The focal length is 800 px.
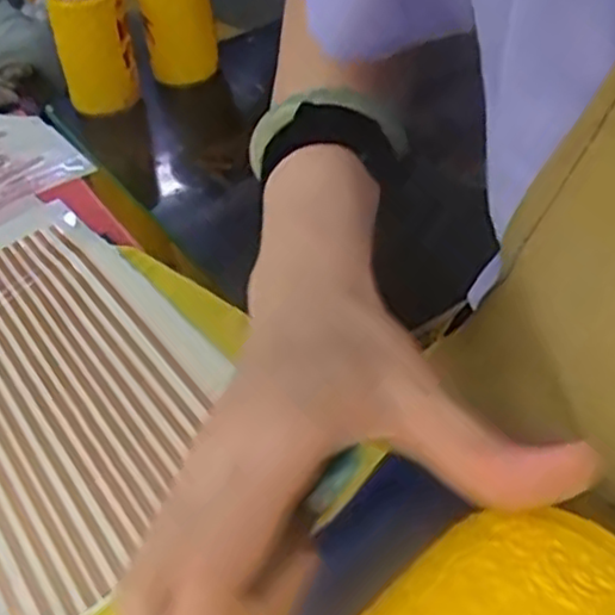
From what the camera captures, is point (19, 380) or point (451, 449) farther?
point (19, 380)

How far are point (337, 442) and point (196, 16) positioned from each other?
98.1 cm

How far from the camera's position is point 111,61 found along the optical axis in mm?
976

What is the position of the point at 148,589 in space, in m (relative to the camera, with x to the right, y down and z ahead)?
(-0.043, 0.076, 0.220)

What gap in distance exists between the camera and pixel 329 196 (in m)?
0.33

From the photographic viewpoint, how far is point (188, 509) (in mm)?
234

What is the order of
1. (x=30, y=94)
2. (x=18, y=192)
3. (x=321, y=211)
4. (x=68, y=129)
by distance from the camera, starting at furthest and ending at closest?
(x=30, y=94)
(x=68, y=129)
(x=18, y=192)
(x=321, y=211)

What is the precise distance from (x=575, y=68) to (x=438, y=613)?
155mm

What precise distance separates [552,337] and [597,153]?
67mm

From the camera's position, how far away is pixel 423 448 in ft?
0.81

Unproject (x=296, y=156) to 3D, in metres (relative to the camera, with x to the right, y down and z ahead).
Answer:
(-0.005, -0.067, 0.354)

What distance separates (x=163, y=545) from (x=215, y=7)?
0.98m

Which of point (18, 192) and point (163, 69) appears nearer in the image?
point (18, 192)

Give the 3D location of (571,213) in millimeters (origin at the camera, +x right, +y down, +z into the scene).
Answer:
(81, -29, 251)

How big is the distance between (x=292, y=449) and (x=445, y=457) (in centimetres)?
4.6

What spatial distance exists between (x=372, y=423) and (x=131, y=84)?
87.1cm

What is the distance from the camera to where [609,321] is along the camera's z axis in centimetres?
24.6

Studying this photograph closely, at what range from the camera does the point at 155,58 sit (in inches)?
41.91

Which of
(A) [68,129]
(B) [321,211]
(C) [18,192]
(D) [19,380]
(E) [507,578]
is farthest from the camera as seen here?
(A) [68,129]

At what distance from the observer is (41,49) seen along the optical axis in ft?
5.02

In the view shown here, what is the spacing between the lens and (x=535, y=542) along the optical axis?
236mm

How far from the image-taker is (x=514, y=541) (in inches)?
9.38
